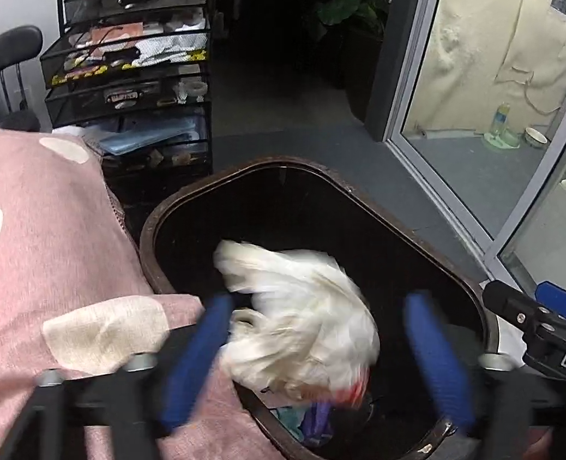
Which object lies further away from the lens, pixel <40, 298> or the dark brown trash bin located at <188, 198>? dark brown trash bin located at <188, 198>
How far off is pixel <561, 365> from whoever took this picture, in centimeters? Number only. 10.4
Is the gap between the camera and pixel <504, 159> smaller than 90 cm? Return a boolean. false
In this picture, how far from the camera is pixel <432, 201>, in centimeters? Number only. 132.0
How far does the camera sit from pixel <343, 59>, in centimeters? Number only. 196.5
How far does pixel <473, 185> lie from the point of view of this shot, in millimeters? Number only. 1352
